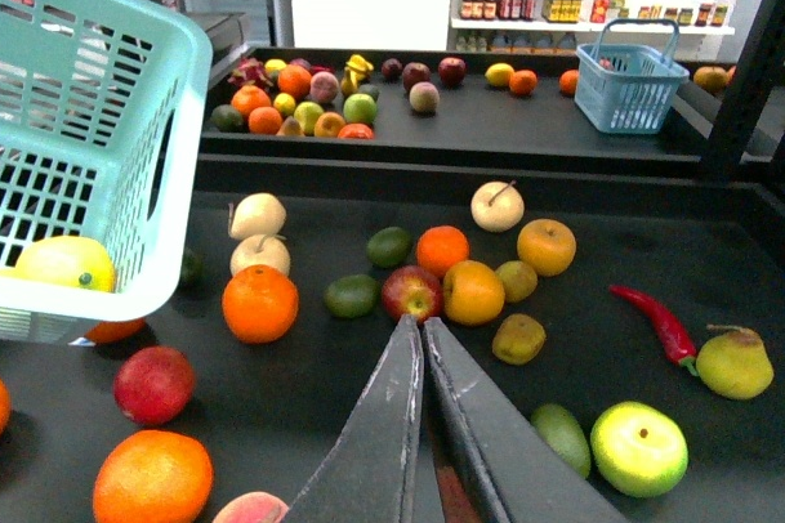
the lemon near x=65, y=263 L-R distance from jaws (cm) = left by 23.7
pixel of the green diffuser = Green diffuser not visible.
